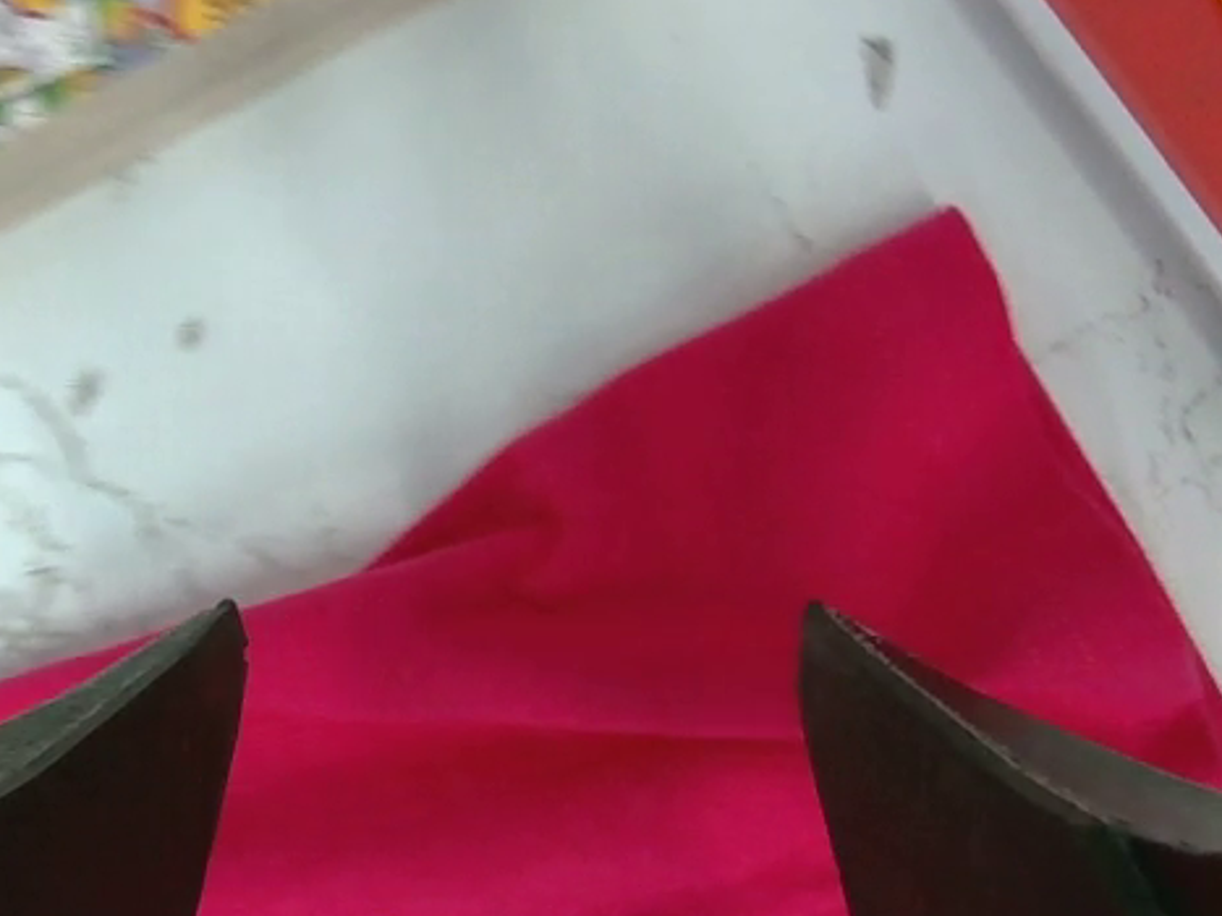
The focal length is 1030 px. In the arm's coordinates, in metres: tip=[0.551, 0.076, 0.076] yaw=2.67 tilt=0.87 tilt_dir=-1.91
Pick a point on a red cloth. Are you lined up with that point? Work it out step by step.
Red cloth: at (522, 870)
Where the gripper would land if lowered straight down: (550, 605)
Offset right in the image ≈ -0.007 m
Offset up in the image ≈ -0.054 m
Image right, in the arm's axes = (cos(yaw), sin(yaw)) = (cos(2.67), sin(2.67)) = (-0.891, 0.454)
Image up, in the arm's axes = (-sin(yaw), cos(yaw)) = (-0.454, -0.891)
Move = offset right × image right + offset up × image up = -0.007 × (-0.891, 0.454) + (-0.054) × (-0.454, -0.891) = (0.031, 0.045) m
New position = tip + move = (0.551, 0.076) + (0.031, 0.045) = (0.582, 0.121) m
Length of the move = √(0.031² + 0.045²) = 0.055 m
Lined up (within 0.02 m)? 0.055 ≥ 0.02, so no
